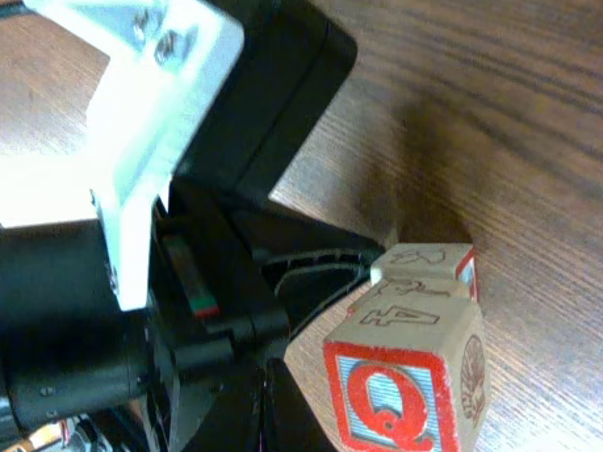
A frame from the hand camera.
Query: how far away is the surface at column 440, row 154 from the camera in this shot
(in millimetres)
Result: Roughly 170 millimetres from the viewpoint.
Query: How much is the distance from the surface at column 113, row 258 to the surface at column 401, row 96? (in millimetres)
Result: Close to 127 millimetres.
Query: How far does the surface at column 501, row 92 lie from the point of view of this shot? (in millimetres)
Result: Maybe 155 millimetres.
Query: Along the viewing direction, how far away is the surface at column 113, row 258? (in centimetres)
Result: I'd say 9.8 centimetres.
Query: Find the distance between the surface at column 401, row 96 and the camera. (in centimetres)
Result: Close to 17.3 centimetres.
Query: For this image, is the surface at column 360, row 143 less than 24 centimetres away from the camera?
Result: yes
